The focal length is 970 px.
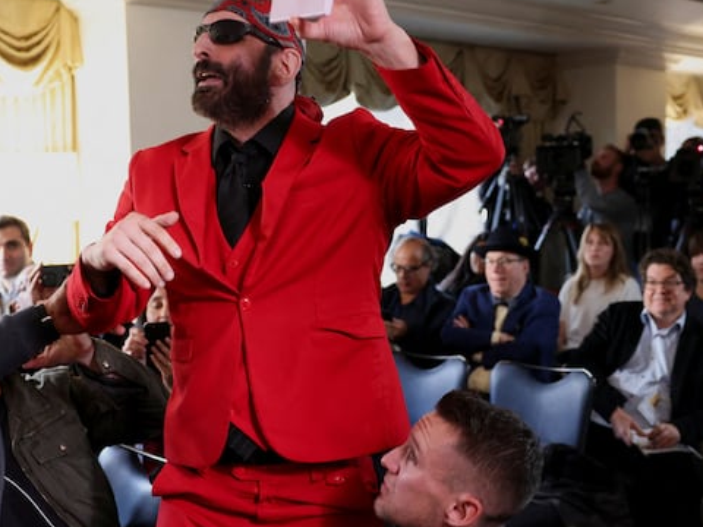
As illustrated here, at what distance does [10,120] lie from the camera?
18.0ft

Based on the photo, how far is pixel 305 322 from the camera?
1.39 meters

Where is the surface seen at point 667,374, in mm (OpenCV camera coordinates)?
(1115, 391, 3409)

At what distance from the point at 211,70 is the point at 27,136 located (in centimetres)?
442

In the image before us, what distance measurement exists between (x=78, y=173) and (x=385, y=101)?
2419mm

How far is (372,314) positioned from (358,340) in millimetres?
56

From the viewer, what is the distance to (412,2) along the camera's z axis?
6228mm

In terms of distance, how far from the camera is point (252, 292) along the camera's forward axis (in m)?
1.39

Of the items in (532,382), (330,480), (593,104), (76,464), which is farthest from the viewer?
(593,104)

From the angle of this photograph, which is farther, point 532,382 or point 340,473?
point 532,382

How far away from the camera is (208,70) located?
1.44m

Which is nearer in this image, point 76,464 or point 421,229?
point 76,464

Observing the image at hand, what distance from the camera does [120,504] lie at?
2.13 meters

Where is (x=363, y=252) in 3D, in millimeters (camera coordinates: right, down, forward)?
(18, -16, 1435)

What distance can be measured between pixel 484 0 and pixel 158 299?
4192 mm

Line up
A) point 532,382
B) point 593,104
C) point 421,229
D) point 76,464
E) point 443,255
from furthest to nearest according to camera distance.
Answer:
point 593,104 → point 421,229 → point 443,255 → point 532,382 → point 76,464

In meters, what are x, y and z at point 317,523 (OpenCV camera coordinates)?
(-0.05, 0.38, 1.42)

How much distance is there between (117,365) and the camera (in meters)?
2.06

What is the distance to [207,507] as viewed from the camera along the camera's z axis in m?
1.43

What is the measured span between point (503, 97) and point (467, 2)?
1493 millimetres

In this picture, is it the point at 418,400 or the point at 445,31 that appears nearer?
the point at 418,400

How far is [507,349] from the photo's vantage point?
3911 millimetres

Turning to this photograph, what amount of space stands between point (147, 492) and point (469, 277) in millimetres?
3268
